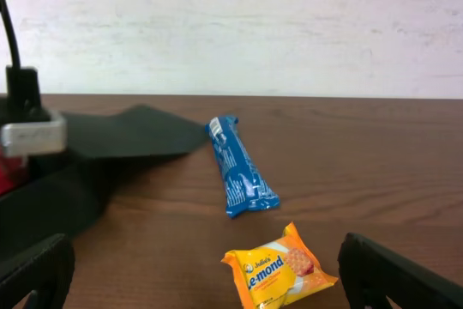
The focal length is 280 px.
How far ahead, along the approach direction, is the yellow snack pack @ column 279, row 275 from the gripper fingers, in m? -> 0.097 m
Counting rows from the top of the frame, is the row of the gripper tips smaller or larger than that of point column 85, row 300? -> smaller
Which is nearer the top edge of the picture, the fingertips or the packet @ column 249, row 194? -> the packet @ column 249, row 194
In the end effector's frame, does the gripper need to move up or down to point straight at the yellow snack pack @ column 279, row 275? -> down
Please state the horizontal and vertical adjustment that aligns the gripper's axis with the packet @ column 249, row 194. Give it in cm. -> 5.0 cm to the right / 9.4 cm down
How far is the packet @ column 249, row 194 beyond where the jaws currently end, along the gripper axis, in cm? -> 18.3 cm
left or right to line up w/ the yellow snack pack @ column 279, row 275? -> right
